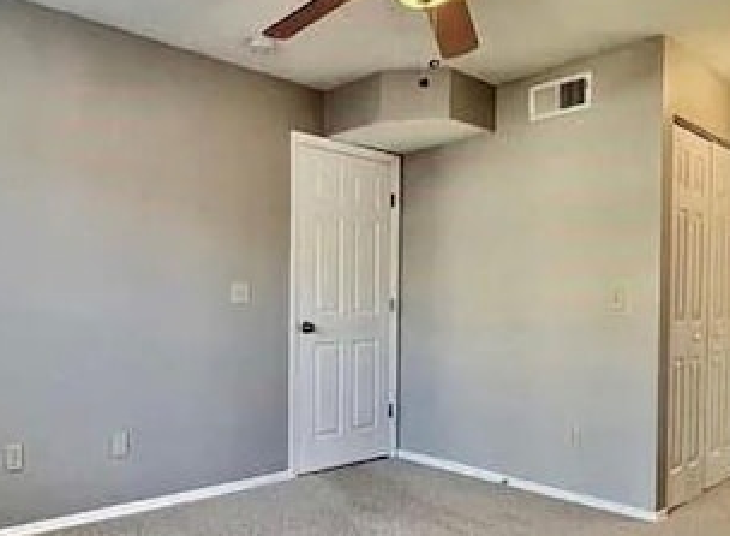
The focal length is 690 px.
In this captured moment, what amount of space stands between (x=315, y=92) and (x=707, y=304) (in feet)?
8.62

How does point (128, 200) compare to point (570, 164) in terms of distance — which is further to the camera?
point (570, 164)

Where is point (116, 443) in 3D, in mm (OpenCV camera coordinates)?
(-1275, 897, 3360)

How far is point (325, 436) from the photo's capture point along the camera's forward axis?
4443 millimetres

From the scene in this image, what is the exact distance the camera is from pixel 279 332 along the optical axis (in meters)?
4.22

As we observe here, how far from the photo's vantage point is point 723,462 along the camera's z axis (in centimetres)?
455

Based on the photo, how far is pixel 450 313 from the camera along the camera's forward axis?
15.3ft

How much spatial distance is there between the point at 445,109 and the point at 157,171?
169cm

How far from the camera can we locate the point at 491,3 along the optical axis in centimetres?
334

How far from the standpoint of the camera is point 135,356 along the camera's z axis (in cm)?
347

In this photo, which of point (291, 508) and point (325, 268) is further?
point (325, 268)

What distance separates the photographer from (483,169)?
4552 mm

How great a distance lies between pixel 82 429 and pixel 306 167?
2111mm

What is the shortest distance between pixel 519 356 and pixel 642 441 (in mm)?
817

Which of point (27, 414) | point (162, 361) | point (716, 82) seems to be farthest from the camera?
point (716, 82)

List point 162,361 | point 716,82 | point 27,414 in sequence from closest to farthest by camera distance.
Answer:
point 27,414 < point 162,361 < point 716,82

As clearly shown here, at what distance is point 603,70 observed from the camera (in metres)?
4.02

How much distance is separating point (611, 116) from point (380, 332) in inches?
75.6

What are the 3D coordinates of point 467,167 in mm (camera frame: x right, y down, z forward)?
(616, -637, 4646)

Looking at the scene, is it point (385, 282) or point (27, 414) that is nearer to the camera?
point (27, 414)

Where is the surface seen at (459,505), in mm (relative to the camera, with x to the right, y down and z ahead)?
(483, 1276, 3782)

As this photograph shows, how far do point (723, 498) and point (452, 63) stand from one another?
2853 mm

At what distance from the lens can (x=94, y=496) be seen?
3256 millimetres
